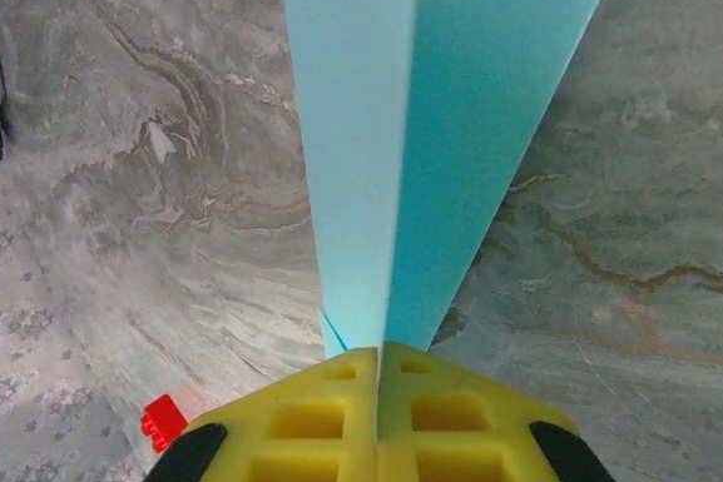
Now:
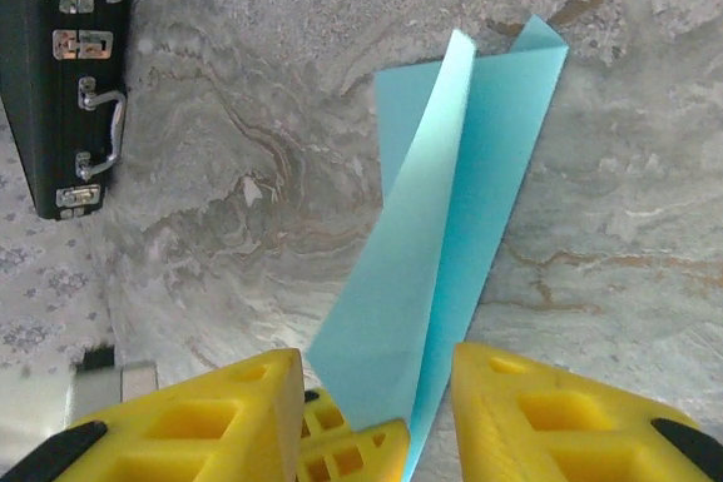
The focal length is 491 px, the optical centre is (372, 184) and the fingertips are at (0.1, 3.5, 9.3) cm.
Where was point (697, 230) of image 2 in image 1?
out of view
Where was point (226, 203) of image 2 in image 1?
[133, 157]
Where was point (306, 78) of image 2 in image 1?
out of view
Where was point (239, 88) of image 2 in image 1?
out of view
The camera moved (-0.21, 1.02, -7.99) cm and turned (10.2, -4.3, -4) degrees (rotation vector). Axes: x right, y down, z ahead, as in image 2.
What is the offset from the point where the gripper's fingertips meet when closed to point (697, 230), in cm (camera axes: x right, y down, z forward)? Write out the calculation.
Same point in image 1: out of view, so can't triangulate
Depth by eye ≈ 12.4 cm
Right of the camera = (x - centre x) * depth / focal length = (697 - 372) * 12.4 / 491 = 8.2 cm
Down from the camera = (y - centre y) * depth / focal length = (230 - 184) * 12.4 / 491 = 1.2 cm
From the fingertips = (right, down, depth) - fingertips = (8.2, 1.2, 12.4) - (0.1, 3.5, 9.3) = (8.1, -2.3, 3.1) cm
Would the fingertips close on that exact spot? no
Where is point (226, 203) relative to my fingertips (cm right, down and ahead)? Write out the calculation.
Same point in image 1: (133, 157)
Lens distortion: small
With the camera's turn undone = (133, 157) rotated by (-10.2, 4.3, 4) degrees = (176, 229)
Parallax in x = 176 - 226 = -50 px
Pixels from centre = 176 - 372 = -196 px
Depth = (focal length * move right - pixels from centre * move ahead) / parallax = (491 * (-0.21) - (-196) * (-7.99)) / (-50) = (-103.11 - 1566.04) / (-50) = -1669.15 / (-50) = 33.4 cm
Right of the camera = (x - centre x) * depth / focal length = (226 - 372) * 33.4 / 491 = -9.9 cm
Down from the camera = (y - centre y) * depth / focal length = (203 - 184) * 33.4 / 491 = 1.3 cm
From the fingertips = (right, down, depth) - fingertips = (-9.9, 1.3, 33.4) - (0.1, 3.5, 9.3) = (-10.0, -2.2, 24.1) cm
Would the fingertips close on that exact spot? no
